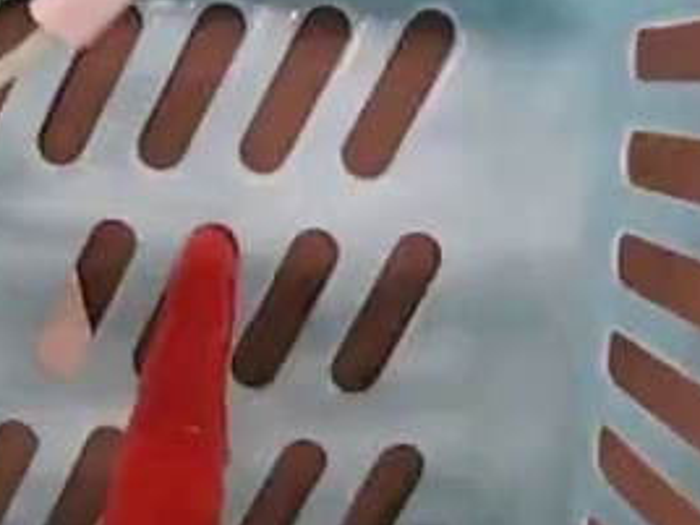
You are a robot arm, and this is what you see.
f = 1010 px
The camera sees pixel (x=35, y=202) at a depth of 0.215 m.
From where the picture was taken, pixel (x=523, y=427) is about 0.228 m away.
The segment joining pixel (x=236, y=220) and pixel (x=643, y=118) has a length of 0.085 m.
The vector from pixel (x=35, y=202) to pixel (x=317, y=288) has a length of 0.064 m.
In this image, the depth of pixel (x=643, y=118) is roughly 0.200 m.
